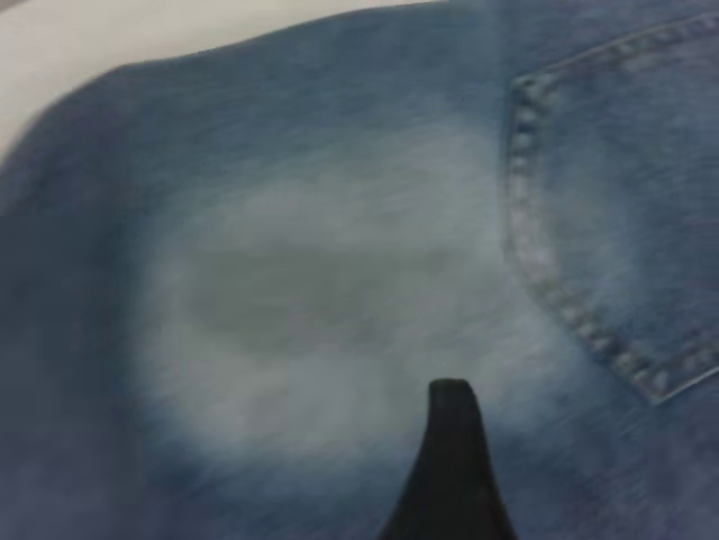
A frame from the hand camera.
Q1. The point at column 427, row 487 is how far from the camera?
A1. approximately 0.091 m

Q2. dist the point at column 458, row 487 to the point at column 438, row 493?
A2. approximately 0.003 m

Q3. Which is closer to where the photo was taken from, the point at column 98, row 24 or the point at column 458, row 487?
A3. the point at column 458, row 487

Q4. Compute the depth difference, the point at column 91, row 80 minus the point at column 438, row 493.
A4. approximately 0.156 m

Q5. Give me the range from the camera to the point at column 490, row 501.
A5. approximately 0.088 m

Q6. What's the camera depth reading for the point at column 456, row 430?
A6. approximately 0.106 m

Q7. Can you estimate how far the point at column 456, row 430 is from the point at column 91, row 80?
A7. approximately 0.200 m

